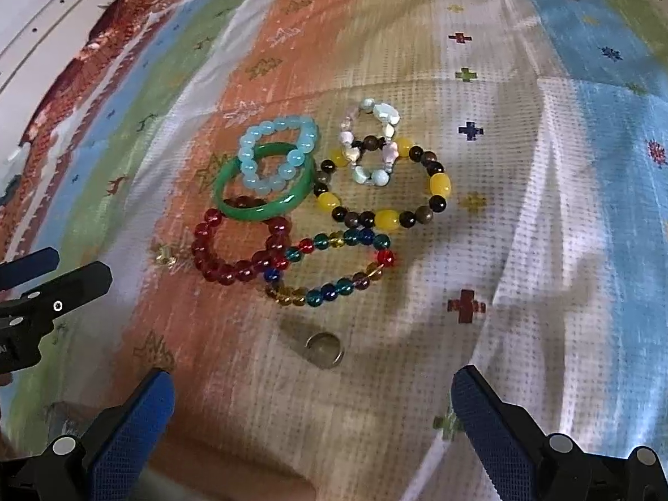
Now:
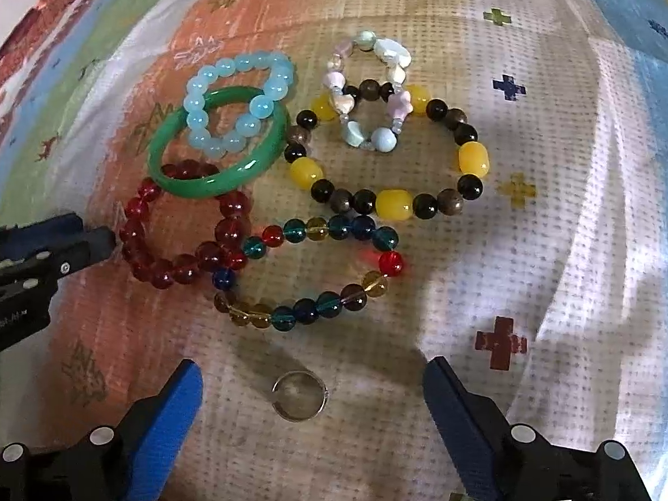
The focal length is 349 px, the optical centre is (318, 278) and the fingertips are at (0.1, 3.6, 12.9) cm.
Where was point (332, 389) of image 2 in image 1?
[347, 345]
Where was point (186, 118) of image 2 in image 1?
[240, 165]
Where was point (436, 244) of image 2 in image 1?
[416, 243]
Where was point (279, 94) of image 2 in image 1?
[308, 148]
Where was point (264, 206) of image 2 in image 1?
[300, 226]
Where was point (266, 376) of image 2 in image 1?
[301, 339]
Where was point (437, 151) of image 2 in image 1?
[417, 182]
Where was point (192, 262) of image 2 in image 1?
[249, 265]
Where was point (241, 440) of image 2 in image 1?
[282, 386]
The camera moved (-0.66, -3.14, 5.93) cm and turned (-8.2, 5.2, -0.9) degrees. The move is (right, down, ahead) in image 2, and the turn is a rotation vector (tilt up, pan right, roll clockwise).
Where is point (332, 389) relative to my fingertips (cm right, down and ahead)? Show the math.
Same point in image 1: (347, 345)
Lens distortion: small
With the camera's turn undone = (347, 345) rotated by (8.2, -5.2, 0.9) degrees = (314, 294)
Disparity in y = 294 - 389 = -95 px
Pixels from centre = 294 - 278 = 16 px
Depth = (focal length · move down - pixels from centre · move ahead) / disparity = (349 · (-3.14) - 16 · 5.93) / (-95) = (-1095.86 - 94.88) / (-95) = -1190.74 / (-95) = 12.5 cm
Right of the camera = (x - centre x) · depth / focal length = (332 - 318) · 12.5 / 349 = 0.5 cm
Down from the camera = (y - centre y) · depth / focal length = (389 - 278) · 12.5 / 349 = 4.0 cm
Offset = (right, down, depth) - fingertips = (0.5, 4.0, 12.5) - (0.1, 3.6, 12.9) = (0.4, 0.4, -0.4) cm
Between the fingers? yes
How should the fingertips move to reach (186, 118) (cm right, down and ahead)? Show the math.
Same point in image 1: (240, 165)
Lens distortion: too large to triangulate
Estimated depth ≈ 16.7 cm
Right of the camera ≈ -7.3 cm
Down from the camera ≈ -8.8 cm
Offset = (right, down, depth) - fingertips = (-7.3, -8.8, 16.7) - (0.1, 3.6, 12.9) = (-7.4, -12.4, 3.8) cm
Between the fingers? no
